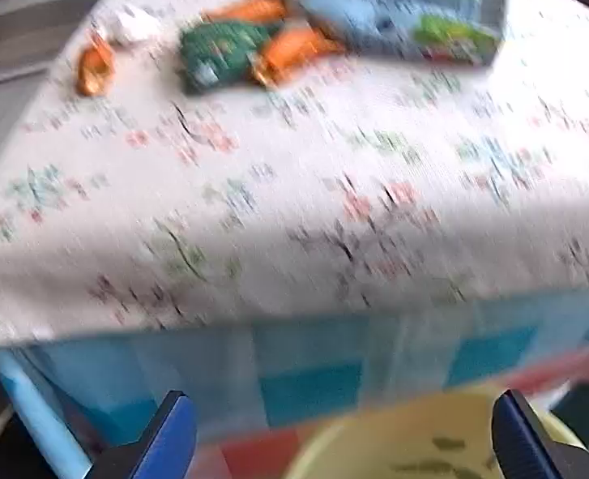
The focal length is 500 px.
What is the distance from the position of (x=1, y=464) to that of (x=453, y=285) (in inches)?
10.27

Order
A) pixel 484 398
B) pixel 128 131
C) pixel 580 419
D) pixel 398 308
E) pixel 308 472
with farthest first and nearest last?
pixel 580 419 → pixel 484 398 → pixel 308 472 → pixel 128 131 → pixel 398 308

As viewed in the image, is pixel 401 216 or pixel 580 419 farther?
pixel 580 419

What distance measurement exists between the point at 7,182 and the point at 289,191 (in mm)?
132

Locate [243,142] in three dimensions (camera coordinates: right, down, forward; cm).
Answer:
(-2.3, -4.3, 22.1)

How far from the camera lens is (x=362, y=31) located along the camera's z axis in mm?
284

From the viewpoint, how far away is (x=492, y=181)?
19.6 cm

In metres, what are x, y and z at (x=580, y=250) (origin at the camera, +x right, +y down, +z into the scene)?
(0.131, 0.004, 0.204)

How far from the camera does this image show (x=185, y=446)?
10.9 cm

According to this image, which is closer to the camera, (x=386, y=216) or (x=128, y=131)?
(x=386, y=216)

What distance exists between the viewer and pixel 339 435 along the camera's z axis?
30.2cm

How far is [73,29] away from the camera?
56.80 inches

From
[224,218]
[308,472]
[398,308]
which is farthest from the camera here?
[308,472]

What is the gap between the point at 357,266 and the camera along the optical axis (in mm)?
192

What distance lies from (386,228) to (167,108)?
5.35 inches

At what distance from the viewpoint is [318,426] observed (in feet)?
0.99

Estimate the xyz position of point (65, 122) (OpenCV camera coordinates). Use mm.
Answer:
(-124, -63, 244)

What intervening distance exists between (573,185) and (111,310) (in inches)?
8.03

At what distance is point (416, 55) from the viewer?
0.30 m

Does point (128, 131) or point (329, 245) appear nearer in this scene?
point (329, 245)

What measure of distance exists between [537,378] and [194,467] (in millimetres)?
269

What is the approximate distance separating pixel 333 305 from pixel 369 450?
0.22 meters

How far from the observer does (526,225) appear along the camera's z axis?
19.3 centimetres
